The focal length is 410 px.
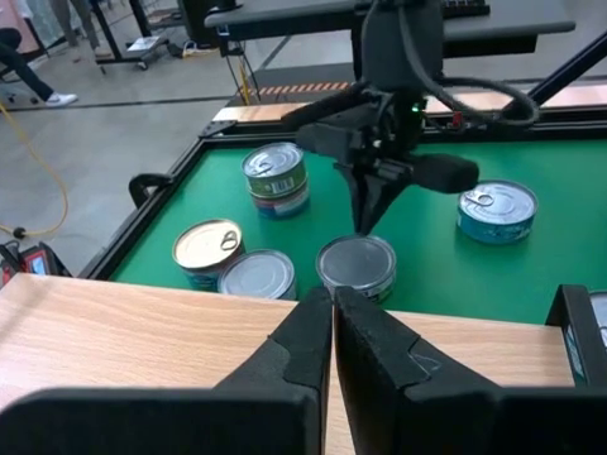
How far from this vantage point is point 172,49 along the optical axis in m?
4.34

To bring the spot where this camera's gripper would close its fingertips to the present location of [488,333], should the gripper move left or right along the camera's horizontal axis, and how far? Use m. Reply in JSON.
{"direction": "right", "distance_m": 0.097}

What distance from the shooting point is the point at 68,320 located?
287 millimetres

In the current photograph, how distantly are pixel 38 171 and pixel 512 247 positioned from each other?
10.315ft

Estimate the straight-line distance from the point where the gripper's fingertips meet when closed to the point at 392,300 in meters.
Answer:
0.34

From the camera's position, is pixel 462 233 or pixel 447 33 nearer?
pixel 462 233

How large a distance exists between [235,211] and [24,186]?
8.838ft

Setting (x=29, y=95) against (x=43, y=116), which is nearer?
(x=43, y=116)

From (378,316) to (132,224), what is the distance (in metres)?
0.58

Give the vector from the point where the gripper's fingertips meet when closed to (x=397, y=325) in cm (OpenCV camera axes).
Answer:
(1.1, -0.1, -3.0)

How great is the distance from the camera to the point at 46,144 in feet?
10.20

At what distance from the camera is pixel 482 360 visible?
22.2cm

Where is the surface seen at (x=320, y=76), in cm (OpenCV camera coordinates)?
(12.9, -116.5, 317.2)

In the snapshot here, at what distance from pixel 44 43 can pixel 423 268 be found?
6.08 metres

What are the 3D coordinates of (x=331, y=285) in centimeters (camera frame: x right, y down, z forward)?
(2.7, 5.6, 40.0)

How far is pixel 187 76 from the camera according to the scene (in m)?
3.76

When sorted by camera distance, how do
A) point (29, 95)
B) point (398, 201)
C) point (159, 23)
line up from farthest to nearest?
point (159, 23), point (29, 95), point (398, 201)

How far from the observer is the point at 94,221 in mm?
2190

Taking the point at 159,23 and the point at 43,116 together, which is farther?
the point at 159,23

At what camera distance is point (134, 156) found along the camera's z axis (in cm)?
272.1

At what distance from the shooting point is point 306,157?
68.0 cm

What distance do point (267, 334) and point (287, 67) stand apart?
3456 millimetres

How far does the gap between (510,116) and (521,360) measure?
1.585ft

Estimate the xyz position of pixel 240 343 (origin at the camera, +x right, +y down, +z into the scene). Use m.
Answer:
(-0.039, 0.071, 0.251)

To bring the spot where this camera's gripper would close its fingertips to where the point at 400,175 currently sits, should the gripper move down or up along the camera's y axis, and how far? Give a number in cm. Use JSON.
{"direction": "up", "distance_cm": 6.8}

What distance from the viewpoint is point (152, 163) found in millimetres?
2600

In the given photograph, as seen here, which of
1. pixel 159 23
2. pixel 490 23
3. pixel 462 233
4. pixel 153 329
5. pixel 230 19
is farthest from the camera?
pixel 159 23
